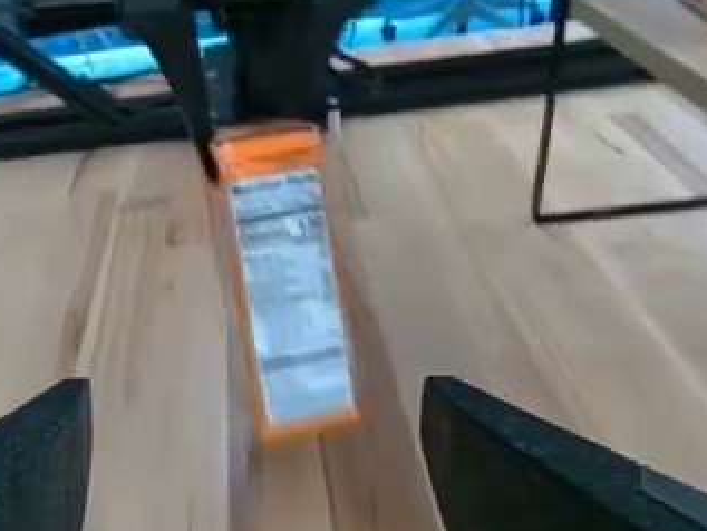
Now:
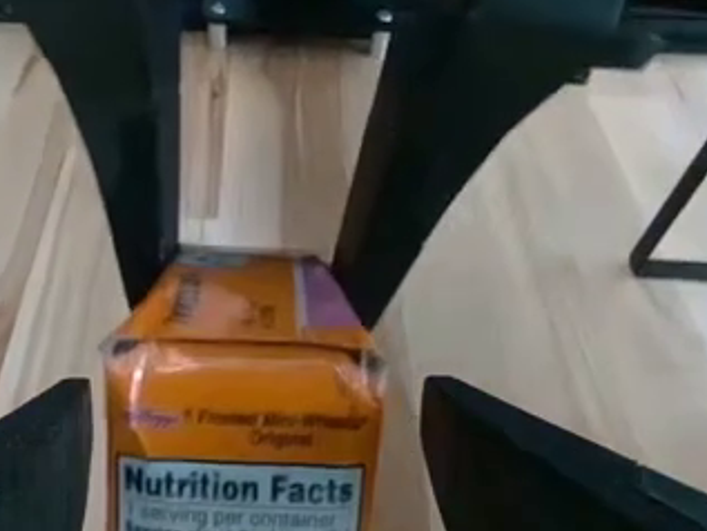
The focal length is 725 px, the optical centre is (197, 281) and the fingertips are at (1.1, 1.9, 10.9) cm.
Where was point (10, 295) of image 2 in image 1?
[81, 304]
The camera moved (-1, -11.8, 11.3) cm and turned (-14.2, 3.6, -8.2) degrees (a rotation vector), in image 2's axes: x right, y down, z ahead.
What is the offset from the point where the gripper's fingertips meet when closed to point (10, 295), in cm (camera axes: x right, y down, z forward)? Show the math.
Match in image 1: (81, 304)
Lens distortion: small
Without the rotation = (81, 304) rotated by (14.2, -3.6, 8.2) degrees = (41, 100)
Disparity in y = 100 - 295 = -195 px
Pixels from centre = 100 - 281 = -181 px
Depth = (focal length * move down - pixels from centre * move ahead) / disparity = (725 * (-11.8) - (-181) * 11.3) / (-195) = (-8555 - (-2045.3)) / (-195) = -6509.7 / (-195) = 33.4 cm
Right of the camera = (x - centre x) * depth / focal length = (10 - 197) * 33.4 / 725 = -8.6 cm
Down from the camera = (y - centre y) * depth / focal length = (295 - 281) * 33.4 / 725 = 0.6 cm
From the fingertips = (right, down, depth) - fingertips = (-8.6, 0.6, 33.4) - (1.1, 1.9, 10.9) = (-9.7, -1.3, 22.5) cm
Would the fingertips close on that exact spot? no
